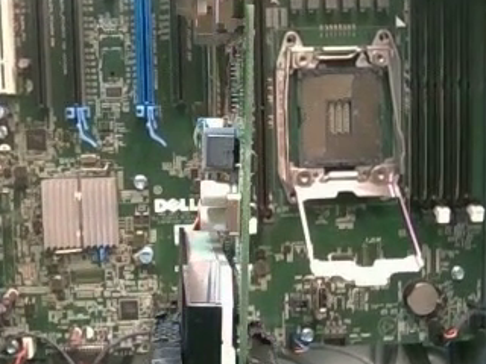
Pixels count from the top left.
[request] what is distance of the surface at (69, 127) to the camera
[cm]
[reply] Roughly 35 centimetres.
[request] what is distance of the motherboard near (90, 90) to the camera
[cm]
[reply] Roughly 35 centimetres.
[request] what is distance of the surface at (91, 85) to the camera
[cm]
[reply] Roughly 35 centimetres.
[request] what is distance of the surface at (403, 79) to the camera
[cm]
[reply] Roughly 37 centimetres.
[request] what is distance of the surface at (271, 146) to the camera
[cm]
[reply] Roughly 36 centimetres.
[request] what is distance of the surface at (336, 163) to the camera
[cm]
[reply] Roughly 37 centimetres.
